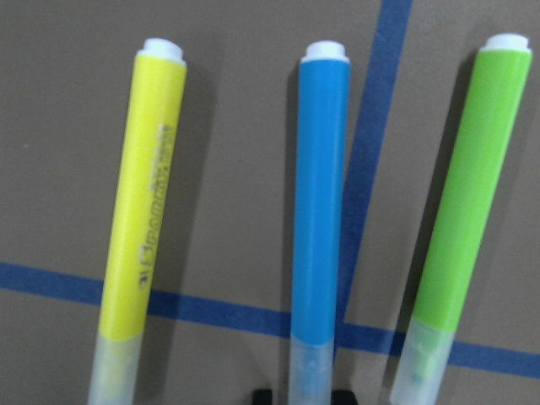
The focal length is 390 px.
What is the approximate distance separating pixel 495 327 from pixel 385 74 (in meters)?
0.10

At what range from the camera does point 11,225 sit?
13.7cm

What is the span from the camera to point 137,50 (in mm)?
129

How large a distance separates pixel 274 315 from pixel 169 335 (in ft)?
0.13

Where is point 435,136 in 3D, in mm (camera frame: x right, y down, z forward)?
(57, -22, 135)

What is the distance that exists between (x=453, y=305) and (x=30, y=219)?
0.489ft

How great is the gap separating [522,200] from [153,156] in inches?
5.07

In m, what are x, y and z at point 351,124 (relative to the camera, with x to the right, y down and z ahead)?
(0.028, -0.026, 0.134)

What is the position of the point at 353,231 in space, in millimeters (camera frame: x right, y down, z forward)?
(30, 11, 140)

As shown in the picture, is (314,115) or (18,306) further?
(18,306)

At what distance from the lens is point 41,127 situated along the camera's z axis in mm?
132

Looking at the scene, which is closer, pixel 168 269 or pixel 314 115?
pixel 314 115

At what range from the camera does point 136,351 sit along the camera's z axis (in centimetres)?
13.7

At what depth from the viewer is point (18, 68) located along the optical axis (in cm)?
12.9

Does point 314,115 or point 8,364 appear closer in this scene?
point 314,115

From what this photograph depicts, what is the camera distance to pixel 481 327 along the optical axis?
5.79 inches

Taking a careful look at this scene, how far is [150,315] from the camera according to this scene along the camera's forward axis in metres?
0.14

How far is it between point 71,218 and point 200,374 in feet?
0.24

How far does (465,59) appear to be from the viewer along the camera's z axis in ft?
0.43

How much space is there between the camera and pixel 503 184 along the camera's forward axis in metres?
0.14

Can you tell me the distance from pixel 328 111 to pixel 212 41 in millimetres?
46
